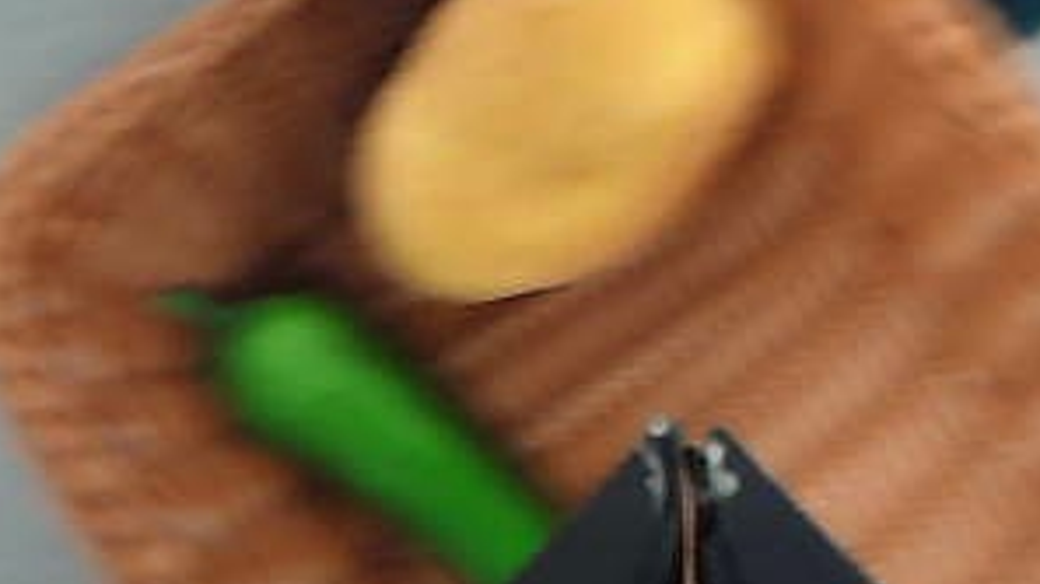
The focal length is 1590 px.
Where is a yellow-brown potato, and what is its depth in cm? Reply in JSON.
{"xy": [579, 82], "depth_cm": 31.0}
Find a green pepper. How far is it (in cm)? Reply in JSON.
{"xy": [316, 386], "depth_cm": 32.9}
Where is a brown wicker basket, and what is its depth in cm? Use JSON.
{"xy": [936, 319], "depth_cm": 35.0}
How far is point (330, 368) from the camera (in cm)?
32.9
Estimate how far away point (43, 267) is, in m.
0.33
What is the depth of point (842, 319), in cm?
35.3
